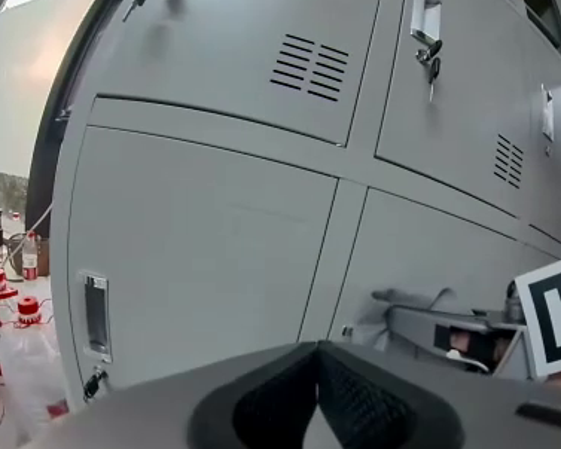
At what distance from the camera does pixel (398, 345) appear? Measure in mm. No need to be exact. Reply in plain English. Close to 199 mm.
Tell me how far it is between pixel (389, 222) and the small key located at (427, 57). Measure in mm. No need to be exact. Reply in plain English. 191 mm or so.
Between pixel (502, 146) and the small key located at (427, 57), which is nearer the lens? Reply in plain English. The small key located at (427, 57) is in front.
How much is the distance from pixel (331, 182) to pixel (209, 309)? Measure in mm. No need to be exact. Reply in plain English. approx 168 mm
